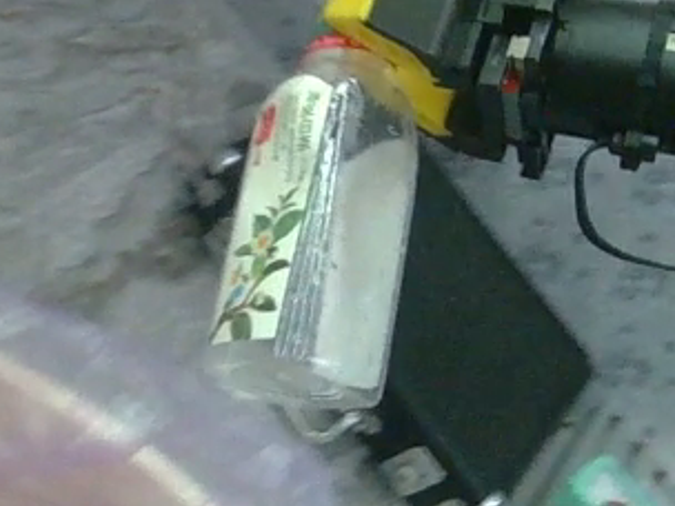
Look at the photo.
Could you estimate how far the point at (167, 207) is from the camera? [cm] 61.2
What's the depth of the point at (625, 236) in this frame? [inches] 29.5
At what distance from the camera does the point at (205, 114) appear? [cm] 68.4
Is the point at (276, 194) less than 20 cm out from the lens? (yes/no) no
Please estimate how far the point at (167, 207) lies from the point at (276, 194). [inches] 11.3
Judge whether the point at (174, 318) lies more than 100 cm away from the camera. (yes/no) no
